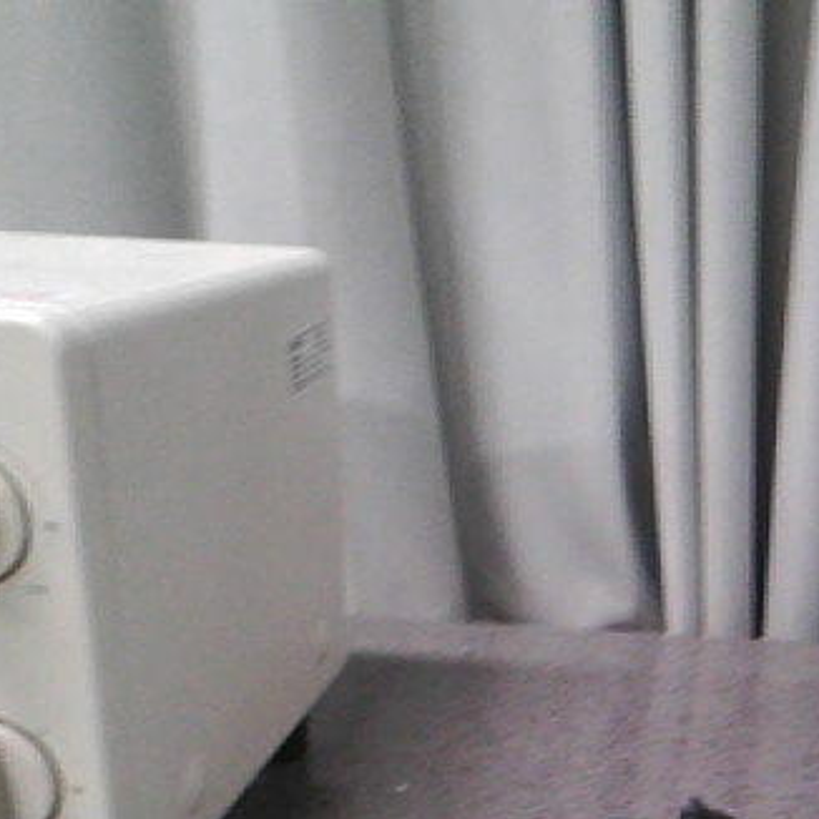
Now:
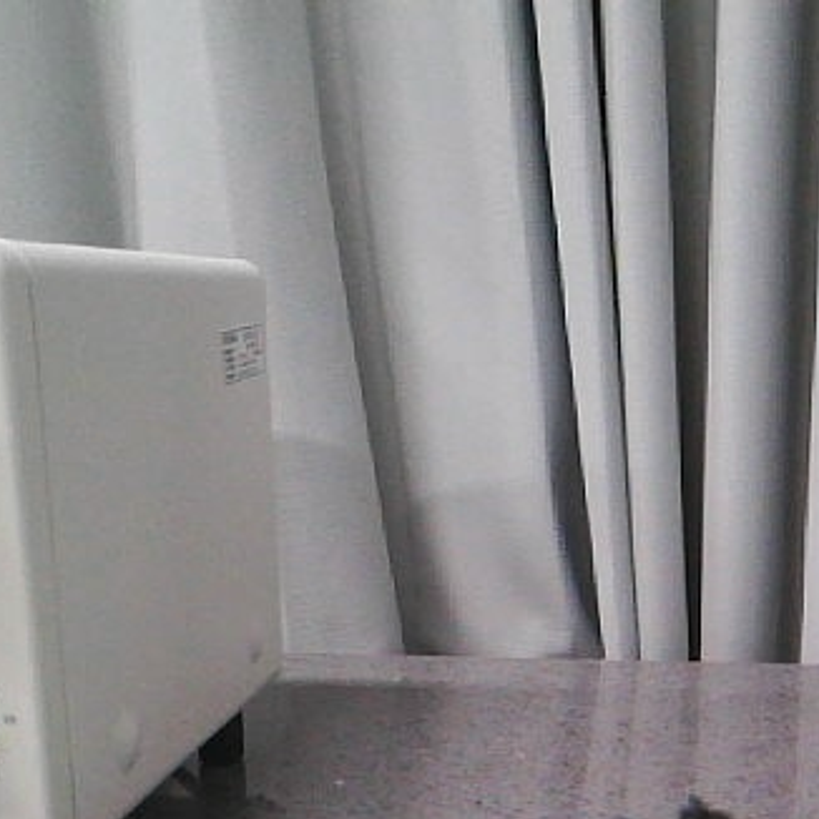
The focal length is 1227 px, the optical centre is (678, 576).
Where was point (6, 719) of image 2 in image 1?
[73, 790]
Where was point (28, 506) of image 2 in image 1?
[89, 583]
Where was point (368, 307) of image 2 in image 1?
[433, 264]
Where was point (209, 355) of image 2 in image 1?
[275, 369]
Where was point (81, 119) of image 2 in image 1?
[139, 61]
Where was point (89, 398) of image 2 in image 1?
[148, 455]
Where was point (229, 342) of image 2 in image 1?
[296, 349]
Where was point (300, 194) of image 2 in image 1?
[364, 150]
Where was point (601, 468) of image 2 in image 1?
[670, 440]
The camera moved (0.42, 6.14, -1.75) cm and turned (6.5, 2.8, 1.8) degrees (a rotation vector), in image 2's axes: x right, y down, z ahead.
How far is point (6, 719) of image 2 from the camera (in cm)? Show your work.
Same point in image 1: (73, 790)
Lens distortion: small
Without the rotation = (73, 790) rotated by (-6.5, -2.8, -1.8) degrees = (-12, 966)
Shift in y = 966 − 719 = 247 px
Pixels from centre = 966 − 576 = 390 px
Depth = (focal length × move down − pixels from centre × move ahead) / shift = (1227 × 6.14 − 390 × (-1.75)) / 247 = (7533.78 − (-682.5)) / 247 = 8216.28 / 247 = 33.3 cm
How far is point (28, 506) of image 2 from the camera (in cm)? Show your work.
Same point in image 1: (89, 583)
Lens distortion: small
Without the rotation = (89, 583) rotated by (-6.5, -2.8, -1.8) degrees = (11, 745)
Shift in y = 745 − 506 = 239 px
Pixels from centre = 745 − 576 = 169 px
Depth = (focal length × move down − pixels from centre × move ahead) / shift = (1227 × 6.14 − 169 × (-1.75)) / 239 = (7533.78 − (-295.75)) / 239 = 7829.53 / 239 = 32.8 cm
